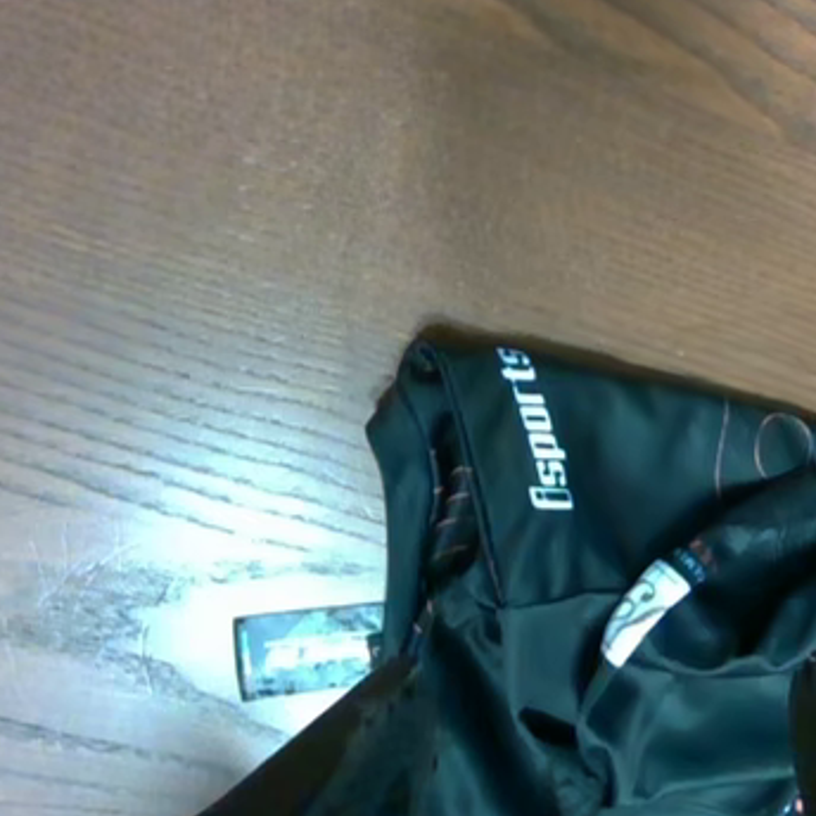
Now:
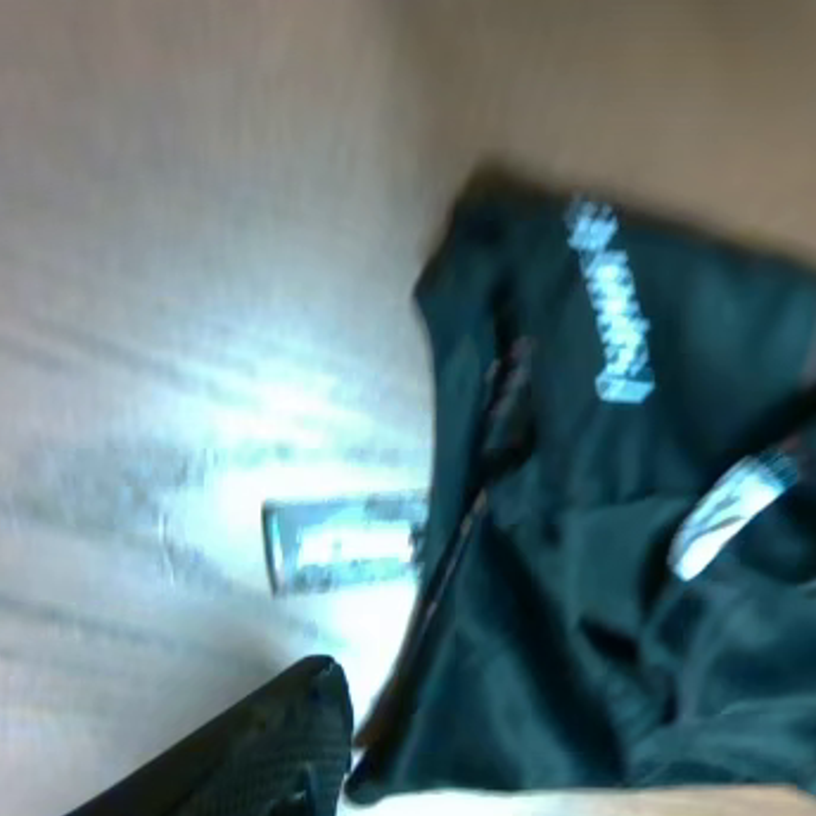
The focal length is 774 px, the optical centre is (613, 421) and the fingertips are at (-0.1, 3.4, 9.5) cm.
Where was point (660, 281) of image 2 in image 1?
[577, 408]
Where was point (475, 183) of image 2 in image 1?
[418, 338]
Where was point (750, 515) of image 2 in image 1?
[668, 607]
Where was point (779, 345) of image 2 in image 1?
[687, 457]
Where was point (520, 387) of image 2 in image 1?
[462, 503]
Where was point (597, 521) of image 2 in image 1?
[534, 618]
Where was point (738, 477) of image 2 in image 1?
[656, 574]
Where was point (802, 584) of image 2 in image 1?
[720, 667]
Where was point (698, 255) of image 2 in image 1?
[608, 386]
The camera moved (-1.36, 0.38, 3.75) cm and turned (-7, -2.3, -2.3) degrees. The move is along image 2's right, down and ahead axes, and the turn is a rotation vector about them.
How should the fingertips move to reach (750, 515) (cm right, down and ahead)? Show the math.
Same point in image 1: (668, 607)
Lens distortion: small
With the camera's turn undone = (668, 607) rotated by (7, 2.3, 2.3) degrees = (692, 512)
Parallax in x = 692 - 750 = -58 px
Pixels from centre = 692 - 613 = 79 px
Depth = (focal length × move right - pixels from centre × move ahead) / parallax = (774 × (-1.36) - 79 × 3.75) / (-58) = (-1052.64 - 296.25) / (-58) = -1348.89 / (-58) = 23.3 cm
Right of the camera = (x - centre x) × depth / focal length = (750 - 613) × 23.3 / 774 = 4.1 cm
Down from the camera = (y - centre y) × depth / focal length = (515 - 421) × 23.3 / 774 = 2.8 cm
Offset = (right, down, depth) - fingertips = (4.1, 2.8, 23.3) - (-0.1, 3.4, 9.5) = (4.2, -0.6, 13.8) cm
Would the fingertips close on that exact spot? no
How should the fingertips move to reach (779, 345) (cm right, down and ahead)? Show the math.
Same point in image 1: (687, 457)
Lens distortion: small
With the camera's turn undone = (687, 457) rotated by (7, 2.3, 2.3) degrees = (719, 366)
Parallax in x = 719 - 779 = -60 px
Pixels from centre = 719 - 613 = 106 px
Depth = (focal length × move right - pixels from centre × move ahead) / parallax = (774 × (-1.36) - 106 × 3.75) / (-60) = (-1052.64 - 397.5) / (-60) = -1450.14 / (-60) = 24.2 cm
Right of the camera = (x - centre x) × depth / focal length = (779 - 613) × 24.2 / 774 = 5.2 cm
Down from the camera = (y - centre y) × depth / focal length = (345 - 421) × 24.2 / 774 = -2.4 cm
Offset = (right, down, depth) - fingertips = (5.2, -2.4, 24.2) - (-0.1, 3.4, 9.5) = (5.3, -5.8, 14.7) cm
Would the fingertips close on that exact spot? no
